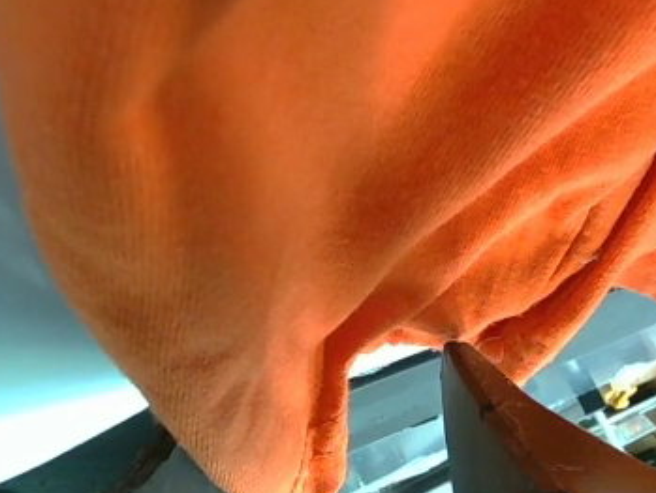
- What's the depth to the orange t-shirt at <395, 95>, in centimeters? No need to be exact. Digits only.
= 8
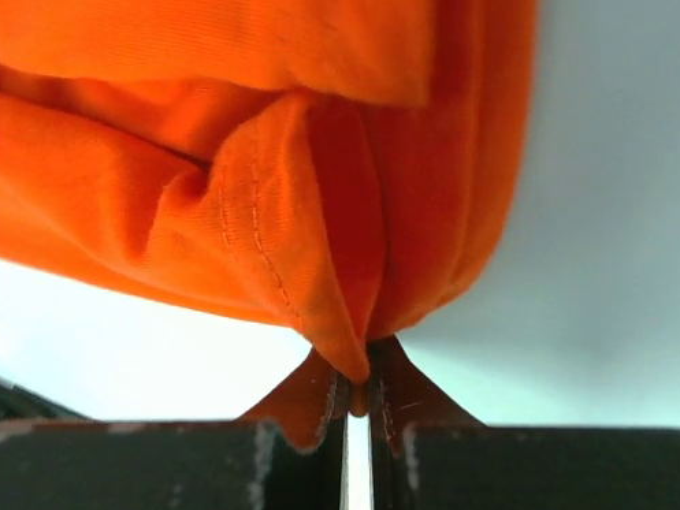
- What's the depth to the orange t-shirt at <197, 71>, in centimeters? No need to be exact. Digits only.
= 12
